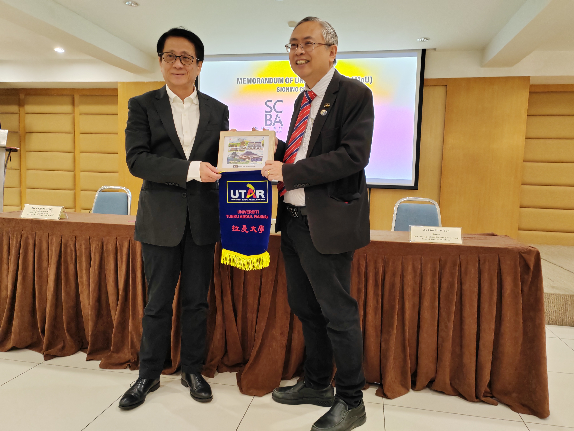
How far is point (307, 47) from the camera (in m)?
1.816
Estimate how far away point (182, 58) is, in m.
1.851
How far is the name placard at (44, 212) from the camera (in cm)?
261.4
